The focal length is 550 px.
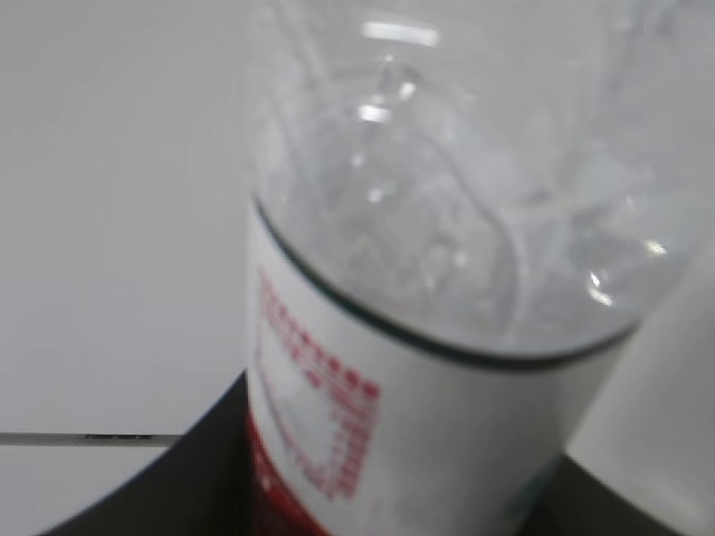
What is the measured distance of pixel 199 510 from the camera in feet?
0.23

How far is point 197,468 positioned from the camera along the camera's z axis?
0.08 meters

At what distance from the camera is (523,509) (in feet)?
0.23

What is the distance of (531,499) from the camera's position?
0.07m

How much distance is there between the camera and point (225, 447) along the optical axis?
8.4cm

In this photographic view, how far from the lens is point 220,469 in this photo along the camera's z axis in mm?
78

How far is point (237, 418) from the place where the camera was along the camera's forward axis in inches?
3.63

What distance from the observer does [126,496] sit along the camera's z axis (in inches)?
2.80
